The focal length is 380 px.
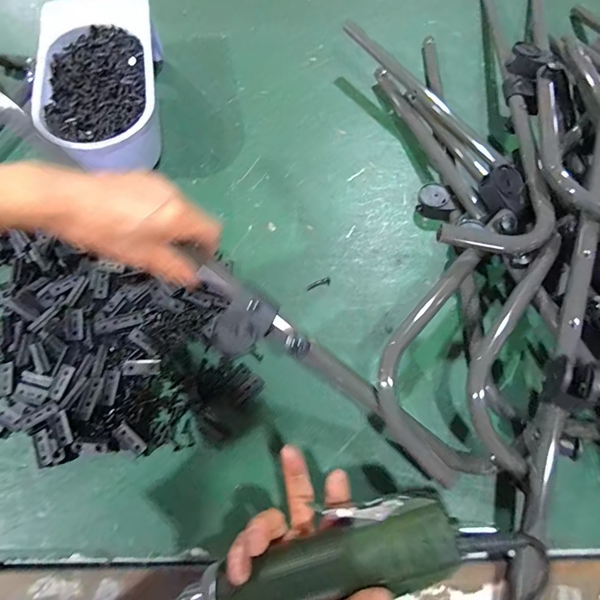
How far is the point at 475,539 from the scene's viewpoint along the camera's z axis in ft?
0.828

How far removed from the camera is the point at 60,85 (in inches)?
20.60

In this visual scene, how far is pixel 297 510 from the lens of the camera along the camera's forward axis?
0.311 m

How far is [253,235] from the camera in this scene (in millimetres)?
506

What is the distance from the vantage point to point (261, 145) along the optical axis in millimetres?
570

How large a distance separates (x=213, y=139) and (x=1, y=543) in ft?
1.720

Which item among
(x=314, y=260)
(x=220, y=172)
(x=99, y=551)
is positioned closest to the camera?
(x=99, y=551)

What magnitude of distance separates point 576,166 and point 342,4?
0.519 meters

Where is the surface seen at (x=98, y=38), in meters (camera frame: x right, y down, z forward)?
(-0.282, -0.369, 0.541)

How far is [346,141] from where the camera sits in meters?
0.568

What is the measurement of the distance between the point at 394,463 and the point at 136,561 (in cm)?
24.7

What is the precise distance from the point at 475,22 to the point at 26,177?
753 mm

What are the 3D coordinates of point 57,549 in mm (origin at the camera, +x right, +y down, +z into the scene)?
(-218, 224, 369)

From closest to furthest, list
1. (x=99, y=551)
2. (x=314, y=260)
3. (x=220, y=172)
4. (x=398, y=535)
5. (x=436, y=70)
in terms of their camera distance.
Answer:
(x=398, y=535)
(x=99, y=551)
(x=314, y=260)
(x=220, y=172)
(x=436, y=70)

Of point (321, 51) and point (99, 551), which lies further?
point (321, 51)

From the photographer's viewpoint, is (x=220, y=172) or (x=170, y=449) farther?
(x=220, y=172)

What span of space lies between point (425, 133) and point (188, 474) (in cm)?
54.0

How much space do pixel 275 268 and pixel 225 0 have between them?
1.962 ft

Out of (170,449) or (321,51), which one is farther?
(321,51)

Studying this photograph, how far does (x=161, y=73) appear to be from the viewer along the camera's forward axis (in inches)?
25.28

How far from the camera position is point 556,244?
391 mm

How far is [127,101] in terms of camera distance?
0.511 meters

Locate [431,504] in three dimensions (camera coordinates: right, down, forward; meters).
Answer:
(0.089, 0.137, 0.262)
